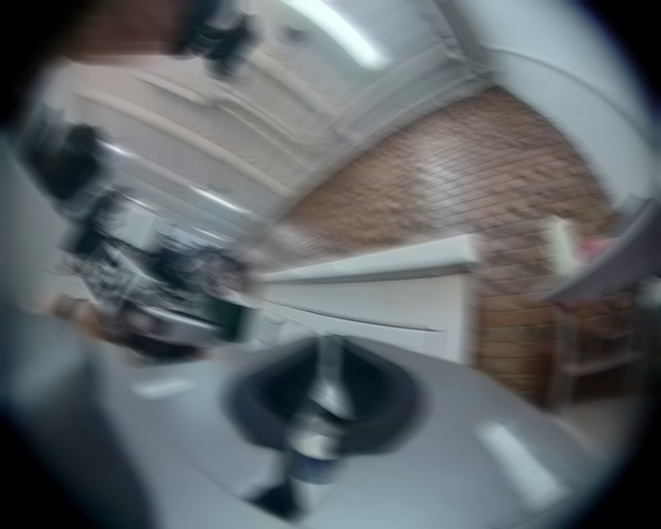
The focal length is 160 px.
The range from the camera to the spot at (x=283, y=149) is 2099 millimetres.
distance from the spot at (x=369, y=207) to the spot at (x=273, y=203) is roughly 2875 millimetres
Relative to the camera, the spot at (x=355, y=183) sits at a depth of 1352 millimetres.
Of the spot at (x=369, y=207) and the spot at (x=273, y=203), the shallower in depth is the spot at (x=369, y=207).
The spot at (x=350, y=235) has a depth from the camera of 1159 millimetres.
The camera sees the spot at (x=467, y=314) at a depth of 180 millimetres.
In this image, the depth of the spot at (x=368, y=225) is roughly 1062 millimetres.
